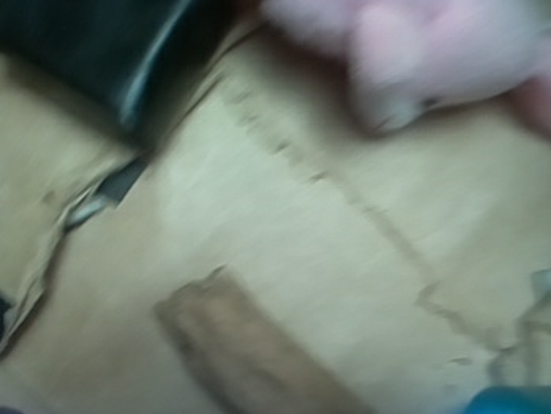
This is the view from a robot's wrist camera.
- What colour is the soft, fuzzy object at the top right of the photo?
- Pale pink
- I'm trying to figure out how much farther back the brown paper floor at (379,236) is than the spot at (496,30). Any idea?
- approx. 2.7 centimeters
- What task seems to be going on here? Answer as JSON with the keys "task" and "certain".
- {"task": "unclear; the camera is moving or held over a brown papery surface with some objects on it", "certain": false}
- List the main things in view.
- Fuzzy pink object, shiny black object, brown strip, torn tan paper-like surface, bit of something blue
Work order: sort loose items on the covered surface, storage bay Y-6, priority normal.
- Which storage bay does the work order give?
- Y-6
